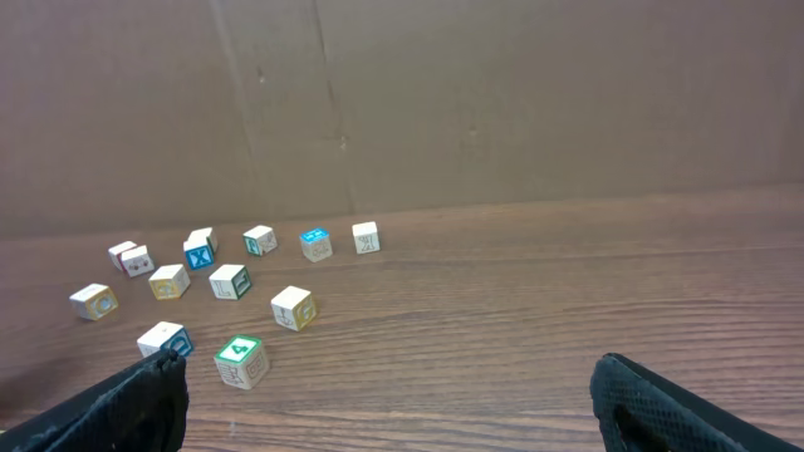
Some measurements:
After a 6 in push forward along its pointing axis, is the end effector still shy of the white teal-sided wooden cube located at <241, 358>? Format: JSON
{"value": true}
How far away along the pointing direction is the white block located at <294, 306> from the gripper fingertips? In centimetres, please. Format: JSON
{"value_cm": 25.3}
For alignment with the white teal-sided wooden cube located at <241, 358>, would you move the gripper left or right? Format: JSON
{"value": "left"}
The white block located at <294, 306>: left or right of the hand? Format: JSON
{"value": "left"}
